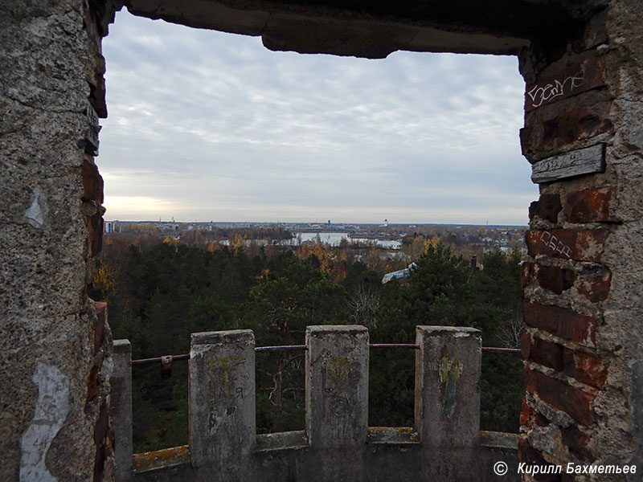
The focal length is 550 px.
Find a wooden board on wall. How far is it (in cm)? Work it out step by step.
Position in the image: (570, 165)
Endpoints: (531, 175), (604, 155)
Span in pixels = √((604 − 531)² + (175 − 155)²) = 76 px
Actual span ≈ 18.9 cm
Depth = focal length × actual span ÷ span in pixels = 550 × 18.9 ÷ 76 = 136.8 cm
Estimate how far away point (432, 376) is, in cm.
240.1
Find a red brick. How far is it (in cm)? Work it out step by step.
Position in the image: (567, 129)
Endpoints: (522, 145), (608, 114)
Span in pixels = √((608 − 522)² + (145 − 114)²) = 91 px
Actual span ≈ 23.5 cm
Depth = focal length × actual span ÷ span in pixels = 550 × 23.5 ÷ 91 = 142.0 cm
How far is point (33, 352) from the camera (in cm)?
112.2
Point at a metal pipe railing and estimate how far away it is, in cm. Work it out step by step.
Position in the image: (302, 346)
Endpoints: (132, 362), (518, 349)
Span in pixels = √((518 − 132)² + (362 − 349)²) = 386 px
Actual span ≈ 175.1 cm
Depth = focal length × actual span ÷ span in pixels = 550 × 175.1 ÷ 386 = 249.5 cm
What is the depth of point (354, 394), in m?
2.383
